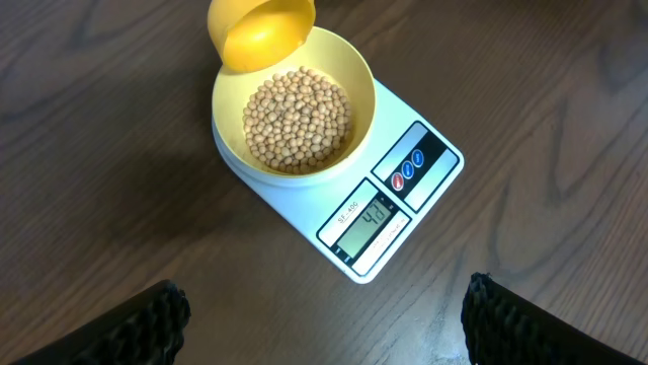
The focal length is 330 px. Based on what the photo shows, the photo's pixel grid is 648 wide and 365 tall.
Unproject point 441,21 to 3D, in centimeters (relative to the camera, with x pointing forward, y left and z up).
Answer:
(35.5, -12.5, 17.5)

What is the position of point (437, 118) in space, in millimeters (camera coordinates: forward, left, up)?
(329, -111, 65)

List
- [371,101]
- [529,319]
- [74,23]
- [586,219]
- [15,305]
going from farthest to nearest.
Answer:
[74,23] → [586,219] → [15,305] → [371,101] → [529,319]

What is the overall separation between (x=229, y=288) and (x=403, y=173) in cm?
18.4

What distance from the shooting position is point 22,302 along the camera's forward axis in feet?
0.912

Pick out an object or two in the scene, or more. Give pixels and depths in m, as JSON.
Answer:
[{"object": "bowl", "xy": [360, 75], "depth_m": 0.262}]

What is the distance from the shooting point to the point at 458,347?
282mm

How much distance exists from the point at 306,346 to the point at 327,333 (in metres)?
0.021

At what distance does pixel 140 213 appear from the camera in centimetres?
29.8

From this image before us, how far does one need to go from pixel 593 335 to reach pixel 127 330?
370 millimetres

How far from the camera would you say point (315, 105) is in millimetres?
279

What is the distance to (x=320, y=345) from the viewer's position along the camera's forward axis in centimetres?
27.8

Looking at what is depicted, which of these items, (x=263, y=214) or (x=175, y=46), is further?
(x=175, y=46)

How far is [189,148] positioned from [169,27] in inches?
5.44

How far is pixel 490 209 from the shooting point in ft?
1.016

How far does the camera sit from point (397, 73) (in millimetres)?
338

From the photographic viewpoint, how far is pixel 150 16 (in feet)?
1.136

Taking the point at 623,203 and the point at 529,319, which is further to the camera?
the point at 623,203
